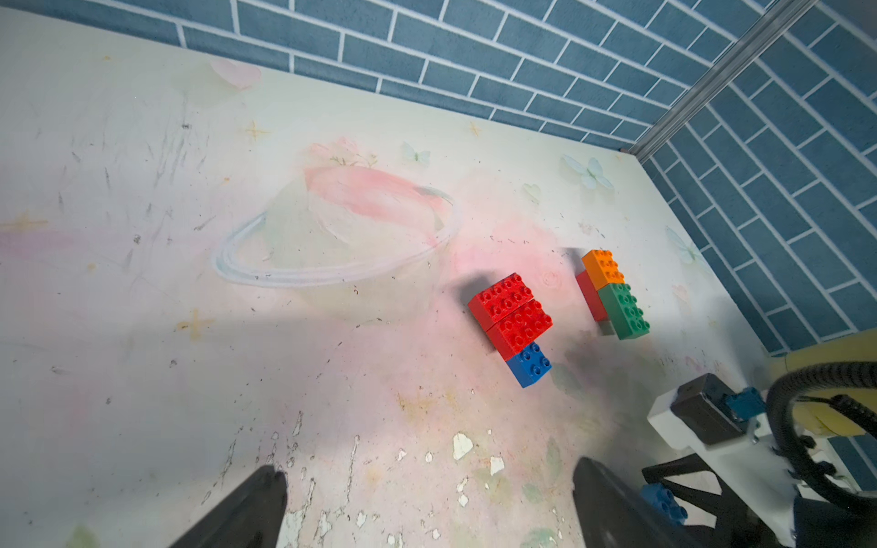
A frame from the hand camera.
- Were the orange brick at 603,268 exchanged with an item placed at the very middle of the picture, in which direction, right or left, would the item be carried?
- right
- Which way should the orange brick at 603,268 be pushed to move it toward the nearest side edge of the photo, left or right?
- right
